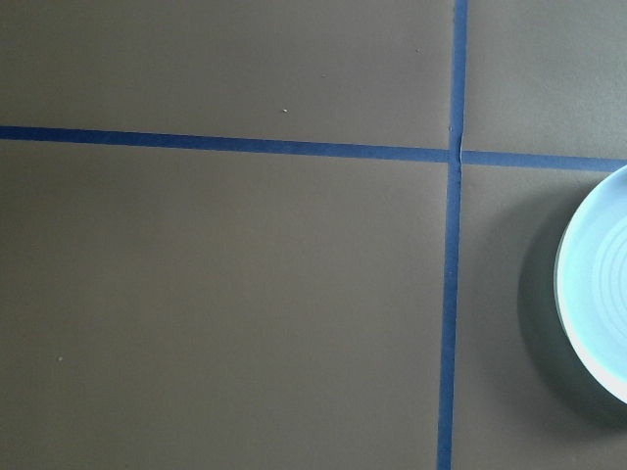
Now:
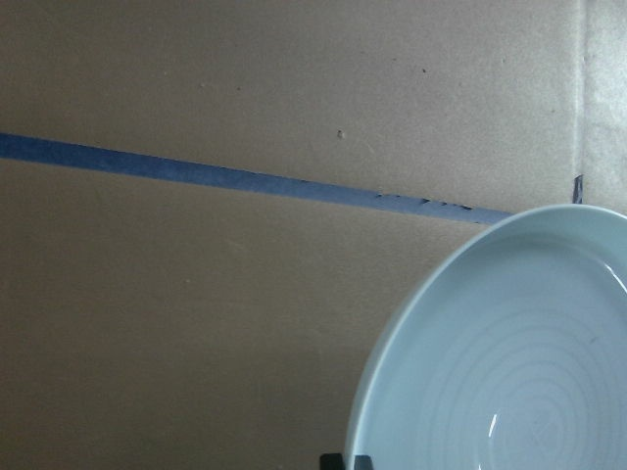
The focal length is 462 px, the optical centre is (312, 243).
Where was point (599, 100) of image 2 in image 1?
out of view
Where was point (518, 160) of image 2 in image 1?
out of view
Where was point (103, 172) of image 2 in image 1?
[575, 170]
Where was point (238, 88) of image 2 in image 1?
out of view
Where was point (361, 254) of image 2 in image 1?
out of view
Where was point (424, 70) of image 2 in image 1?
out of view
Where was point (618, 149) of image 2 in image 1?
out of view
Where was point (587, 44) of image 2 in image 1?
out of view
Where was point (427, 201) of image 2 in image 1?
out of view
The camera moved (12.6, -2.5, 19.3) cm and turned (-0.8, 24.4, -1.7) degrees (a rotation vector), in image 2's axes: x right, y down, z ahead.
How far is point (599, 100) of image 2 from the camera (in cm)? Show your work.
In image 1: out of view, so can't triangulate
Depth by eye ≈ 33.2 cm
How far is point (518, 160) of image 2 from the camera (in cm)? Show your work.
In image 1: out of view, so can't triangulate
Depth by eye ≈ 29.6 cm
